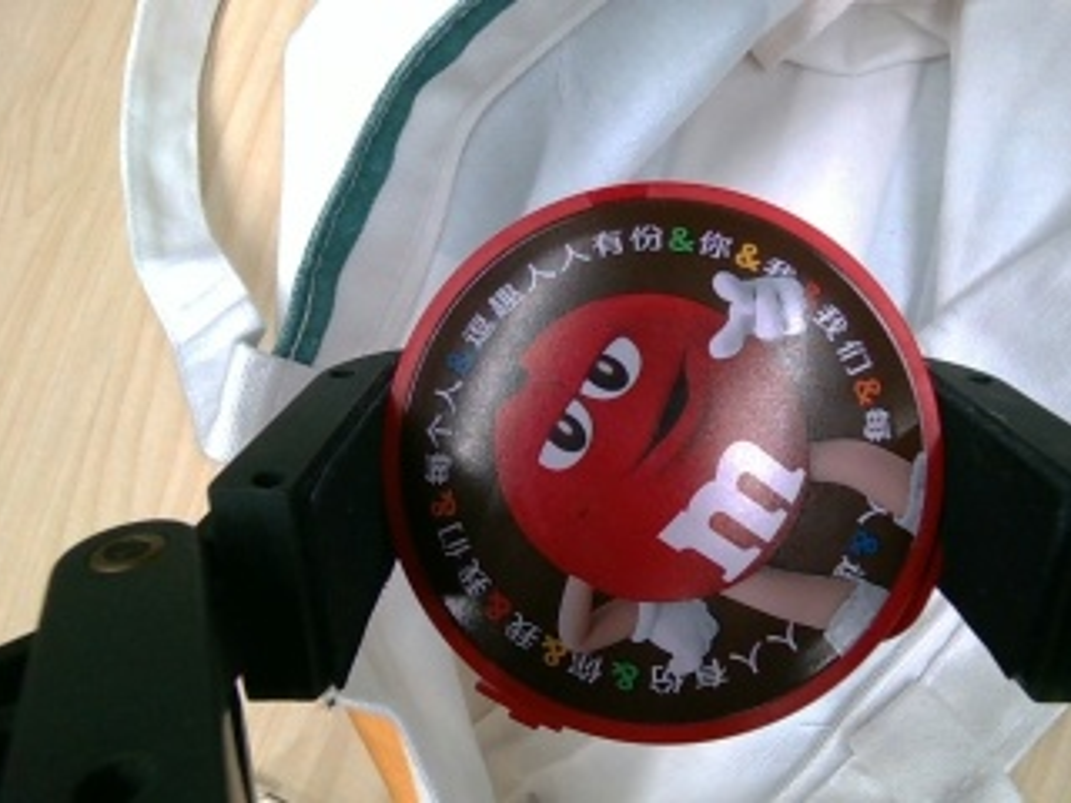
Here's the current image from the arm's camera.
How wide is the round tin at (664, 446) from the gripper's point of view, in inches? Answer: My estimate is 2 in.
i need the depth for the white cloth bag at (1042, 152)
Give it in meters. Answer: 0.20 m or so.
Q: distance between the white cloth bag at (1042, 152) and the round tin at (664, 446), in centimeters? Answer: Around 18 cm.
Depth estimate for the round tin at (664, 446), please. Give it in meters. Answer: Somewhere near 0.07 m.
